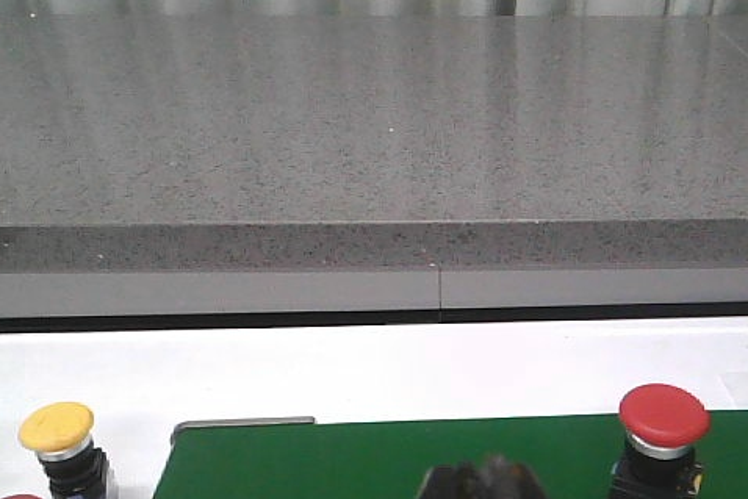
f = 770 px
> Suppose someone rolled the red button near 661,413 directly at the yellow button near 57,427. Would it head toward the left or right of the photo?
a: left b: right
a
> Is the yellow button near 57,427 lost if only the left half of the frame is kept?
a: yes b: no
b
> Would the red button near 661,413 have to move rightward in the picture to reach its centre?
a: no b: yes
a
